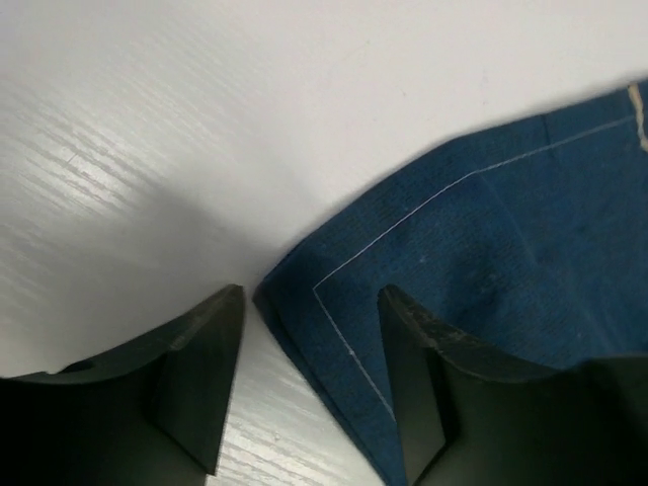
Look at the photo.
> Give me the range from the camera to the spot at (308, 207).
a) 24.6 cm
b) 16.1 cm
b
> distance the spot at (345, 298) and the spot at (308, 207)
a) 4.0 cm
b) 7.9 cm
a
> how far away is the spot at (180, 267) from the camera in this shot
a) 14.2 cm
b) 32.8 cm
c) 21.6 cm
a
> How far does the spot at (86, 284) lie from the point of view of this shot?
a) 23.5 cm
b) 13.0 cm
b
> From the camera's point of view, is the spot at (427, 258) more than 10 cm away?
a) Yes
b) No
a
> What's the depth of the spot at (345, 298) in this frame?
a) 10.7 cm
b) 15.9 cm
c) 23.5 cm
d) 34.7 cm
b
> dist the spot at (180, 267) to the spot at (253, 444)?
a) 7.6 cm
b) 11.5 cm
c) 26.3 cm
d) 17.4 cm
a
